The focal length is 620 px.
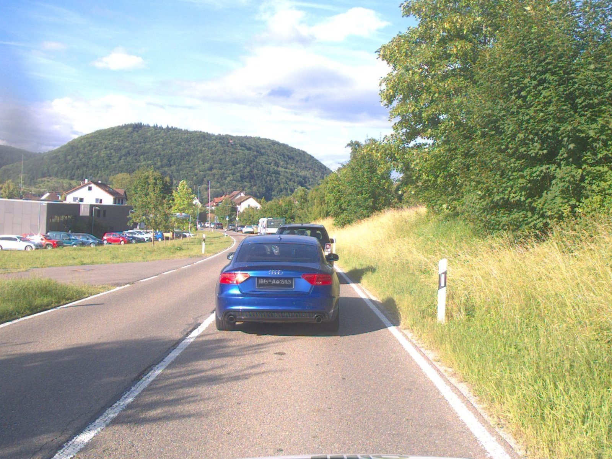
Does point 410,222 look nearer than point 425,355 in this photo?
No

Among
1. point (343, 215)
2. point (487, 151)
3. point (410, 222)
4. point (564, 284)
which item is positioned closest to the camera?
point (564, 284)

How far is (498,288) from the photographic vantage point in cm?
1030

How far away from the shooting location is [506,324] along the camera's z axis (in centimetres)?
816

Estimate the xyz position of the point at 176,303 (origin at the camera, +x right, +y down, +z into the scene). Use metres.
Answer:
(-2.56, 1.39, 12.30)

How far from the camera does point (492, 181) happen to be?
18.5m

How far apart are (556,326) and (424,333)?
72.1 inches

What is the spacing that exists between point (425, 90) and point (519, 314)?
53.9ft

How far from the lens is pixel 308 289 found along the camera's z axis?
8.34 m

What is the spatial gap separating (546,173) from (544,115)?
75.8 inches

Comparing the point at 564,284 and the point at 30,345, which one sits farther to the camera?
the point at 564,284

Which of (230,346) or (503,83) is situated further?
(503,83)

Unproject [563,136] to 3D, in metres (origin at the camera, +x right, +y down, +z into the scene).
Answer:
(6.58, -2.27, 15.55)

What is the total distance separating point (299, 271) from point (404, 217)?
1438 inches

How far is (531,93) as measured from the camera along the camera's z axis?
53.9 feet

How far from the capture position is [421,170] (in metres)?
27.7

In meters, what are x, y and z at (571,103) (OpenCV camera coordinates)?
(7.06, -3.19, 16.19)

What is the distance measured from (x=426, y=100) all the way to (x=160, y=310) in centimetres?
1490

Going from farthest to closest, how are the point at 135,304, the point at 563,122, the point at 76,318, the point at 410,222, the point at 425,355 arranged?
the point at 410,222
the point at 563,122
the point at 135,304
the point at 76,318
the point at 425,355

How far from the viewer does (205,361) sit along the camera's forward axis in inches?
286

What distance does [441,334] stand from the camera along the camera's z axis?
324 inches

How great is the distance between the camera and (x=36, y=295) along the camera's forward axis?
11.9 m

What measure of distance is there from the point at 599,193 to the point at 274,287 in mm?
10670
